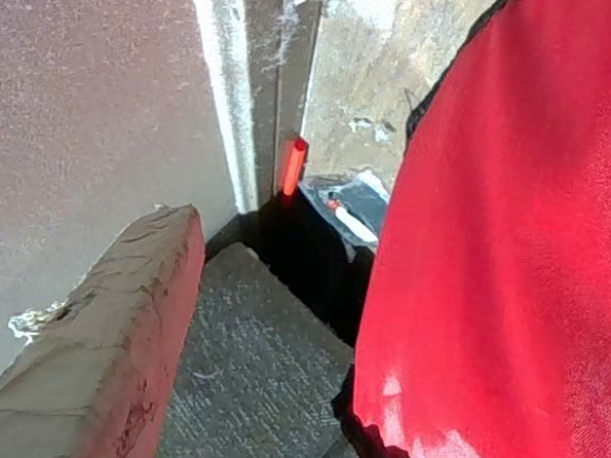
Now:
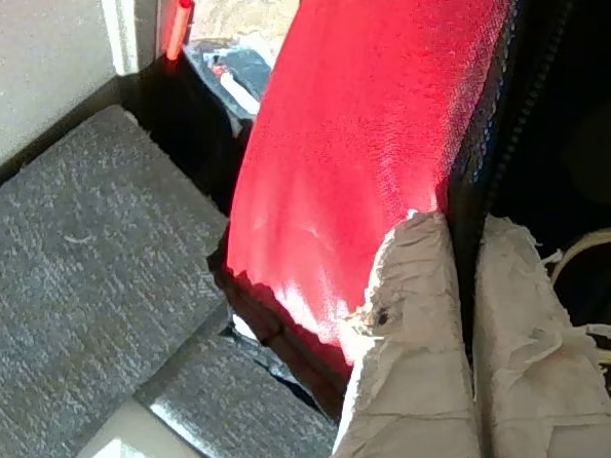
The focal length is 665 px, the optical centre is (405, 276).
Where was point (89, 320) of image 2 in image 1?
[218, 455]
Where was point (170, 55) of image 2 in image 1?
[287, 191]
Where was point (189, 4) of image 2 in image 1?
[304, 146]
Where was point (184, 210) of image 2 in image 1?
[304, 339]
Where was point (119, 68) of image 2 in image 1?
[240, 208]
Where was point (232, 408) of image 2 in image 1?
out of view
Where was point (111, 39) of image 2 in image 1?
[234, 185]
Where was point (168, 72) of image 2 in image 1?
[285, 205]
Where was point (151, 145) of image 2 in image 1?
[271, 278]
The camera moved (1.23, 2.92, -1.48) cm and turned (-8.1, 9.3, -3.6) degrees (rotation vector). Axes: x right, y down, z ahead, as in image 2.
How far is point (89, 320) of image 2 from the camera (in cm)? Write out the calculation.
Match in image 1: (218, 455)
Lens distortion: small
Without the rotation = (218, 455) rotated by (8.1, -9.3, 3.6) degrees = (93, 349)
Parallax in y = 349 - 320 = 29 px
Pixels from centre = 349 - 276 = 73 px
Depth = (focal length * move down - pixels from centre * move ahead) / parallax = (665 * 2.92 - 73 * (-1.48)) / 29 = (1941.8 - (-108.04)) / 29 = 2049.84 / 29 = 70.7 cm
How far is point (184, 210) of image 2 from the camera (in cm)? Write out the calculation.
Match in image 1: (304, 339)
Lens distortion: small
Without the rotation = (304, 339) rotated by (8.1, -9.3, 3.6) degrees = (189, 235)
Parallax in y = 235 - 210 = 25 px
Pixels from centre = 235 - 276 = -41 px
Depth = (focal length * move down - pixels from centre * move ahead) / parallax = (665 * 2.92 - (-41) * (-1.48)) / 25 = (1941.8 - 60.68) / 25 = 1881.12 / 25 = 75.2 cm
